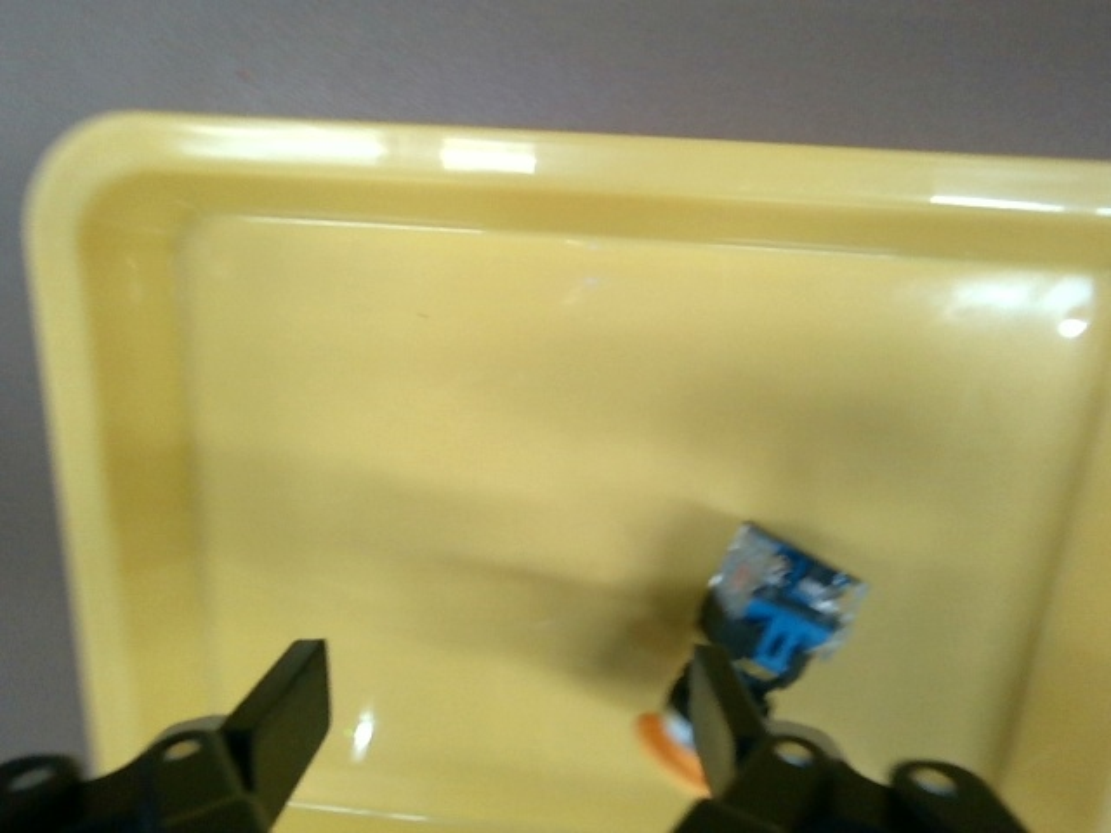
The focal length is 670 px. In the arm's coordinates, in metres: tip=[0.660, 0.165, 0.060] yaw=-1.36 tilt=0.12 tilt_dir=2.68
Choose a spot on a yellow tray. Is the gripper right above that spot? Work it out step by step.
Yellow tray: pixel (441, 400)
Where the gripper would land: (539, 560)
Gap right in the picture ≈ -0.030 m
Gap up in the picture ≈ 0.055 m
Picture right, in the arm's axes = (cos(yaw), sin(yaw)) = (cos(-1.36), sin(-1.36)) = (0.209, -0.978)
Picture up, in the arm's axes = (-sin(yaw), cos(yaw)) = (0.978, 0.209)
Move = gap right · picture right + gap up · picture up = -0.030 · (0.209, -0.978) + 0.055 · (0.978, 0.209) = (0.048, 0.041) m
New position = tip + move = (0.660, 0.165) + (0.048, 0.041) = (0.708, 0.206) m
Length of the move = √(0.048² + 0.041²) = 0.063 m
Lined up (within 0.02 m)? 0.063 ≥ 0.02, so no
